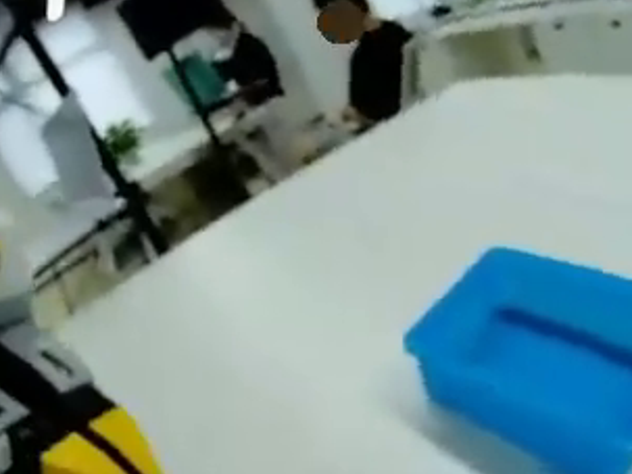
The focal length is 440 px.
Comparing pixel x=436, y=124 with pixel x=347, y=197, the nearer to the camera is pixel x=347, y=197.
From the camera's viewpoint, the closer of pixel x=449, y=138 and pixel x=132, y=97 is pixel x=449, y=138.
Depth-wise, of pixel x=528, y=101 and pixel x=299, y=15, the nearer is pixel x=528, y=101.
The z-distance from the camera to pixel x=301, y=24 is 150 inches.
A straight line from pixel x=299, y=15 to pixel x=301, y=24 would be 3 inches long.
The real-world distance between pixel x=449, y=138 and pixel x=347, y=197 is approximately 10 inches.
